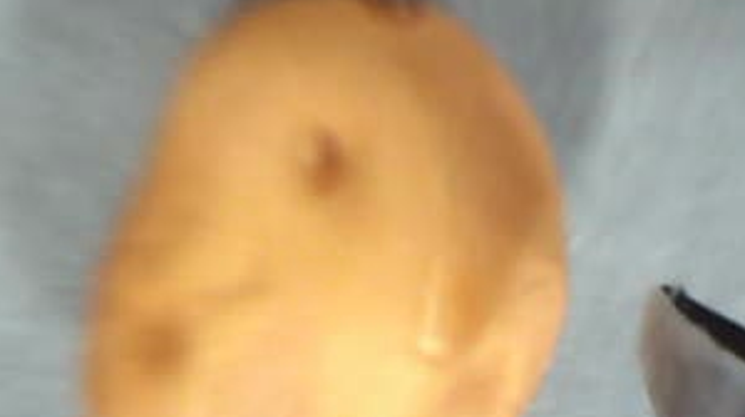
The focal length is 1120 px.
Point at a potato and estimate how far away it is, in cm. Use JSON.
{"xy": [324, 294], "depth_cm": 14.7}
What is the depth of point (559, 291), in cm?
16.1
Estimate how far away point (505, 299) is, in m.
0.150
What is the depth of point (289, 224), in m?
0.151
